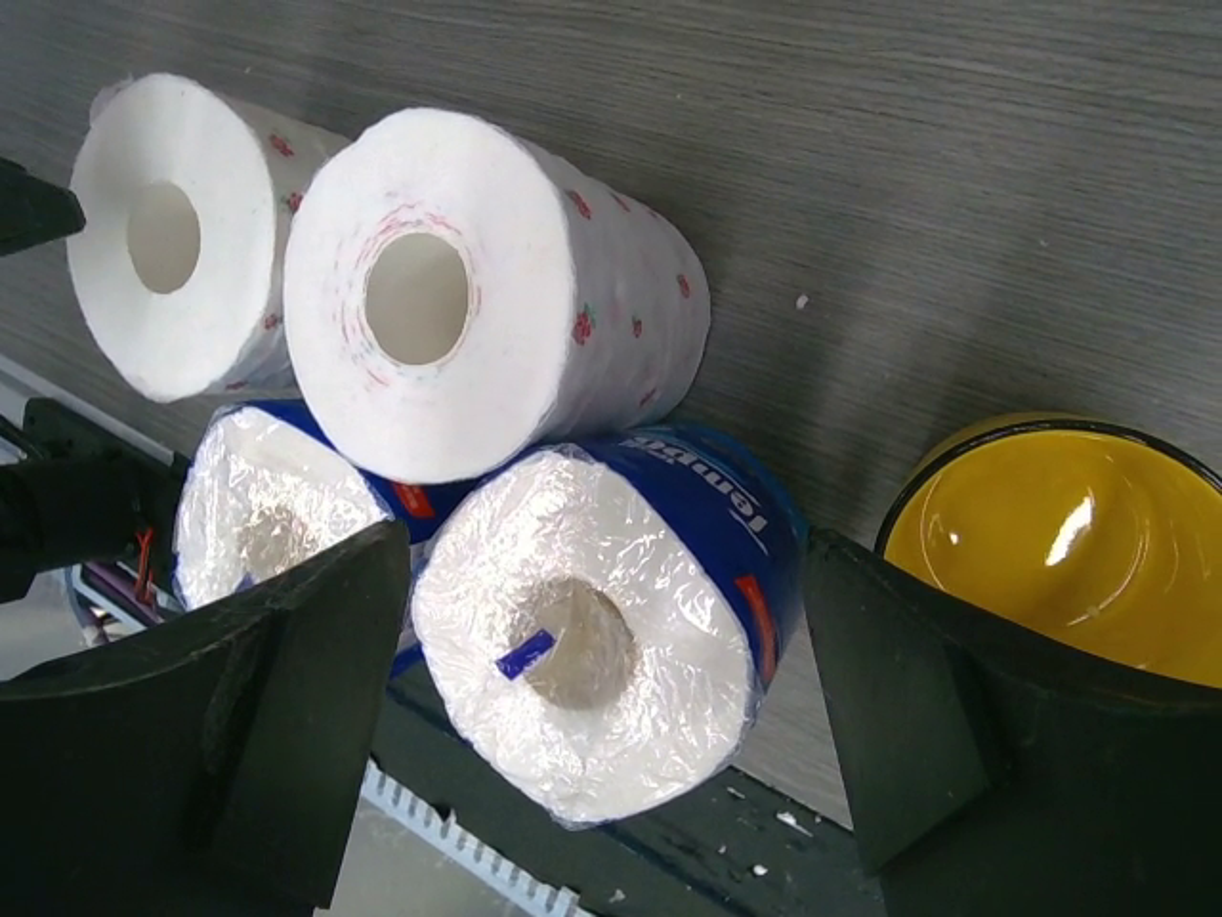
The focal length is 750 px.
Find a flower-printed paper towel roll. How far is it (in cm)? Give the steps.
Location: (485, 304)
Edge pixels: (432, 109), (536, 439)
Size in the image = sqrt((536 - 432)^2 + (439 - 109)^2) = 346 px
Real size ≈ 9.7 cm
Distance = focal length * real size / size in the image = 750 * 9.7 / 346 = 21.0 cm
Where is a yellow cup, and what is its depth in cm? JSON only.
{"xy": [1075, 526], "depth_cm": 24.8}
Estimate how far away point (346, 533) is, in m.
0.244
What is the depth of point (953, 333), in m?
0.263
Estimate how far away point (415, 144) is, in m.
0.212
